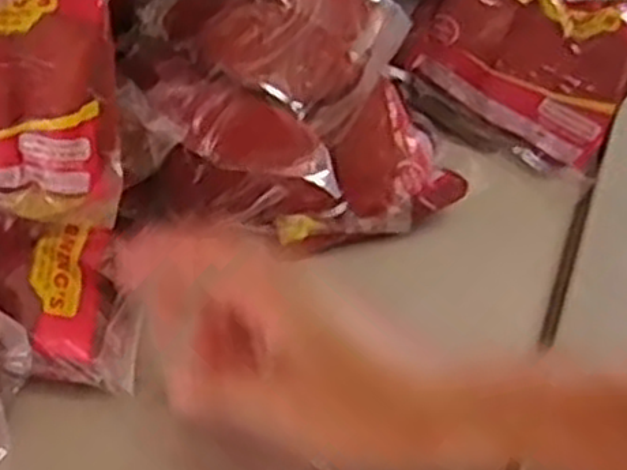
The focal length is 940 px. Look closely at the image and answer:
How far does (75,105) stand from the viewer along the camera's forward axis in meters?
0.40

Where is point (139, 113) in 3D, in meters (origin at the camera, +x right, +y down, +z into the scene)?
(-0.084, -0.059, 0.452)

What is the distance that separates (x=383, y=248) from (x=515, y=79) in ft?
0.41

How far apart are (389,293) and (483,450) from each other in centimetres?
20.1

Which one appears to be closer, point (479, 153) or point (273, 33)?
point (273, 33)

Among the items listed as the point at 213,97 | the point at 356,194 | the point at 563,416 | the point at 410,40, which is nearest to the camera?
the point at 563,416

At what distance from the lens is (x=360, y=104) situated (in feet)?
1.69

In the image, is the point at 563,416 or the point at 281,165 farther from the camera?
the point at 281,165

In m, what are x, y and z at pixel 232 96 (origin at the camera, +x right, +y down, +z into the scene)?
(-0.039, -0.067, 0.455)

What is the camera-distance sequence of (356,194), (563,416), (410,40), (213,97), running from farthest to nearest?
(410,40), (356,194), (213,97), (563,416)

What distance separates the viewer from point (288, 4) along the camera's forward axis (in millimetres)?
487

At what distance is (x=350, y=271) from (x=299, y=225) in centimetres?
5.7

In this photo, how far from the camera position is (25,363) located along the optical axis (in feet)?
1.46

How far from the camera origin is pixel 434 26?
0.58 metres

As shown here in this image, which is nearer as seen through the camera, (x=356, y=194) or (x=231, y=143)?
(x=231, y=143)

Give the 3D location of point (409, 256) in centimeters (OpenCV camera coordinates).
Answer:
(5.3, 1.2, 57.4)

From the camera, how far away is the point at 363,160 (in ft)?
1.72

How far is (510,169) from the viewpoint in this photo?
57.9cm

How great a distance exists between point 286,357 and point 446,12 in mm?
305

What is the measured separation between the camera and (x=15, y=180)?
1.360 feet

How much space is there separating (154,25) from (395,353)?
0.788 ft

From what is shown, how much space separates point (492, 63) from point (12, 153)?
30.5 cm

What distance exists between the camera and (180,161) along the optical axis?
50.2 centimetres
